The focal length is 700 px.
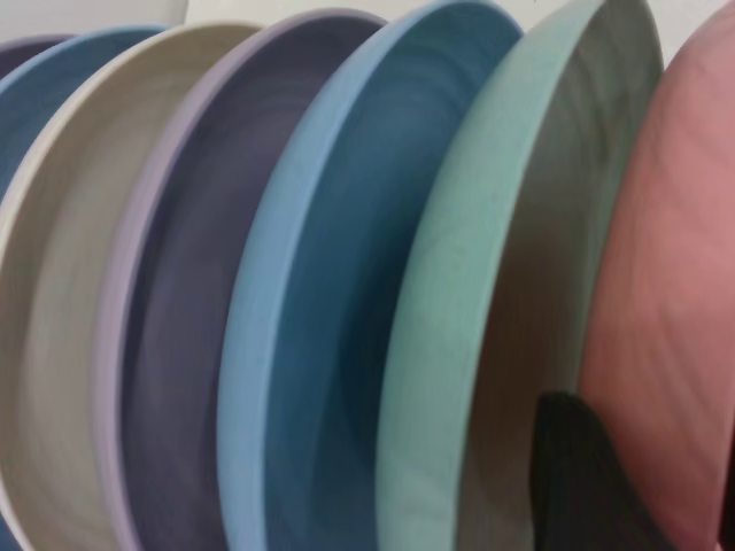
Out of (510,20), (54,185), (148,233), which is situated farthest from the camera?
(510,20)

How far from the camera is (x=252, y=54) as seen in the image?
0.179 m

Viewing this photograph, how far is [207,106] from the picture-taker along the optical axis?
167 mm

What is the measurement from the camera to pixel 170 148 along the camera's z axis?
0.160 m

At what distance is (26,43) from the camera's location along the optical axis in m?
0.240

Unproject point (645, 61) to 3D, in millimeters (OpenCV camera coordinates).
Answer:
(81, -67, 212)

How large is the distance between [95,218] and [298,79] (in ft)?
0.227

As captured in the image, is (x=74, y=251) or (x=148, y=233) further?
(x=74, y=251)

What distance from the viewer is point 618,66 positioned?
0.671 feet

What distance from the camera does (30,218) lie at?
0.582 ft

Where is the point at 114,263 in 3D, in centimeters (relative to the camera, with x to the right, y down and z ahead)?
(-5.7, -0.4, 15.5)

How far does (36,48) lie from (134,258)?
0.432 feet

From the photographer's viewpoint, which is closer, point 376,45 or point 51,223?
point 376,45

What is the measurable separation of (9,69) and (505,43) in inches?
6.33

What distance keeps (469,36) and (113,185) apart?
109mm

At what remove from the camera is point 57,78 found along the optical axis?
21.3 cm

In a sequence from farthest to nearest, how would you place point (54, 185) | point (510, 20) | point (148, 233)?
point (510, 20)
point (54, 185)
point (148, 233)

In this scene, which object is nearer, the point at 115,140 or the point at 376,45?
the point at 376,45

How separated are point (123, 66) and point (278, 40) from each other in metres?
0.044

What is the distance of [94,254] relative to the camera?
20.2 centimetres

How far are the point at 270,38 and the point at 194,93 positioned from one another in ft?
0.091

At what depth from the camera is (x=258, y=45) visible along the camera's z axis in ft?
0.593

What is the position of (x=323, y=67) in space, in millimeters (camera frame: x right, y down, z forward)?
(-15, -64, 207)
